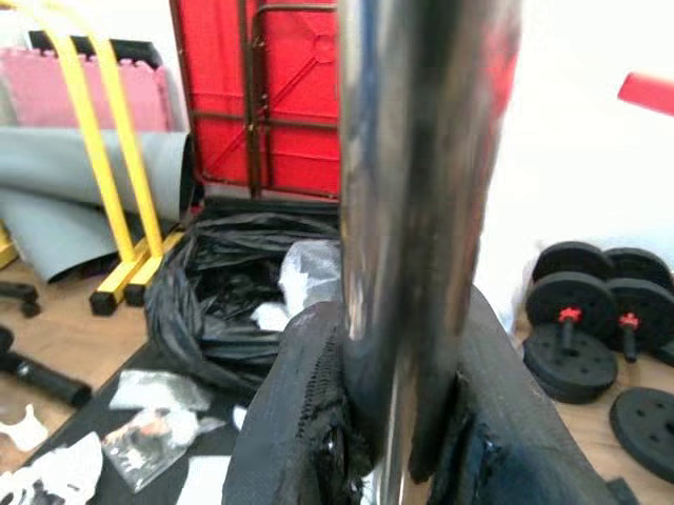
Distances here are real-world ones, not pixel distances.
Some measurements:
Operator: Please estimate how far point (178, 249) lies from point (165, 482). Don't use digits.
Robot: Four hundred sixty-five millimetres
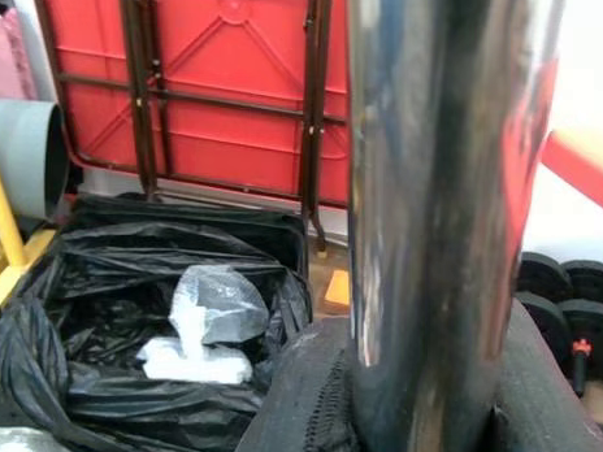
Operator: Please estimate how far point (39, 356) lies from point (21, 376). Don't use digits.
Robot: Thirty-seven millimetres
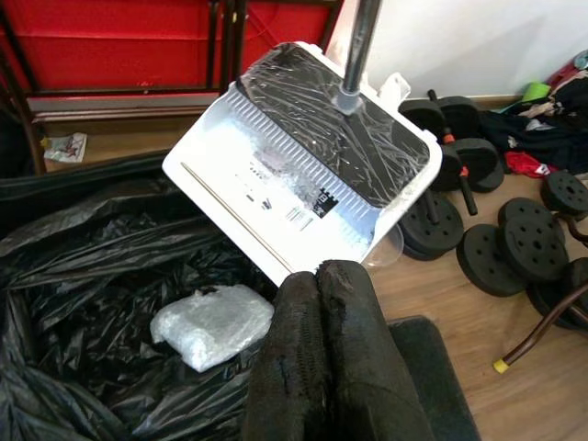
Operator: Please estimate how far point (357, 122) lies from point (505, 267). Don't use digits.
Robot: Eight hundred twenty-four millimetres
